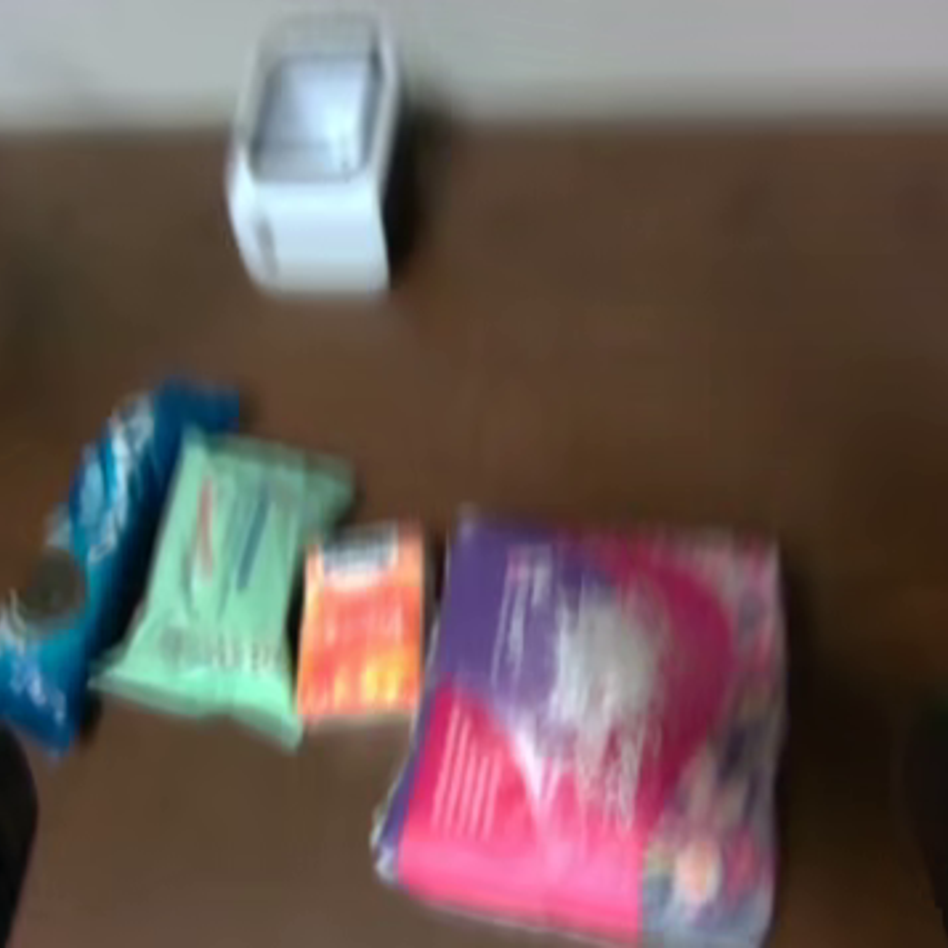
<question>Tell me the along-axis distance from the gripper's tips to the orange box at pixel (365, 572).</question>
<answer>22.9 cm</answer>
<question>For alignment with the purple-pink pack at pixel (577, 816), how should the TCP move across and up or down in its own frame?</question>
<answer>Right: 4.0 cm, down: 13.3 cm</answer>
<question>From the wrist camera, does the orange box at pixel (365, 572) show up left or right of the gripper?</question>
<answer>Left</answer>
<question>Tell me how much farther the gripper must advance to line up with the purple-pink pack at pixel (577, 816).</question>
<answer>12.1 cm</answer>
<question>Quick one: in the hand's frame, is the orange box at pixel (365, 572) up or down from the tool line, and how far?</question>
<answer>Down: 11.3 cm</answer>
